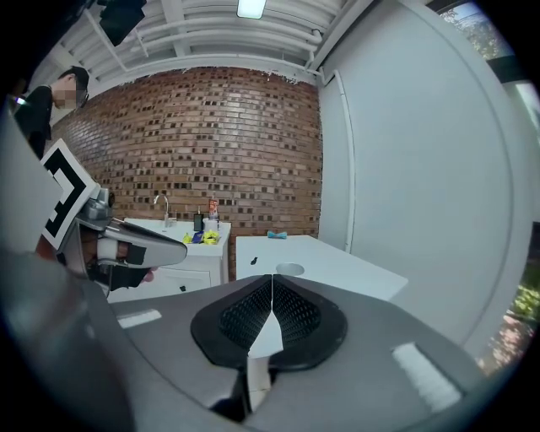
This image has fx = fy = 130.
At which pixel can you see the white table, and how far away, in cm?
<359, 268>, 45.7 centimeters
Could you estimate how far the brick wall at <220, 136> is from the camera?
95.5 centimeters
